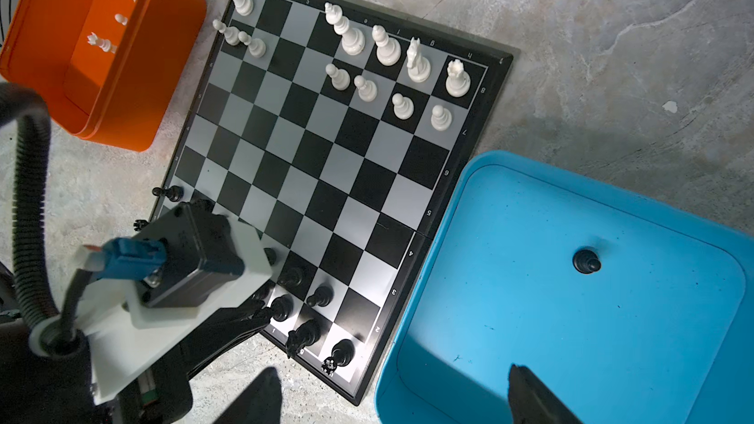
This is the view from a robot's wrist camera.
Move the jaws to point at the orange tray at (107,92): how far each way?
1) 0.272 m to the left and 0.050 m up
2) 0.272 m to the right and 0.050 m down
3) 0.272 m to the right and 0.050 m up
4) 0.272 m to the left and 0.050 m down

1)

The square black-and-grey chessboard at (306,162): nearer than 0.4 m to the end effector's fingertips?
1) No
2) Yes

2)

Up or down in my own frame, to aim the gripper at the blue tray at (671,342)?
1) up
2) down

2)

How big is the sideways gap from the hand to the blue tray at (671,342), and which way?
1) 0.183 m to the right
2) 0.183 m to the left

1)

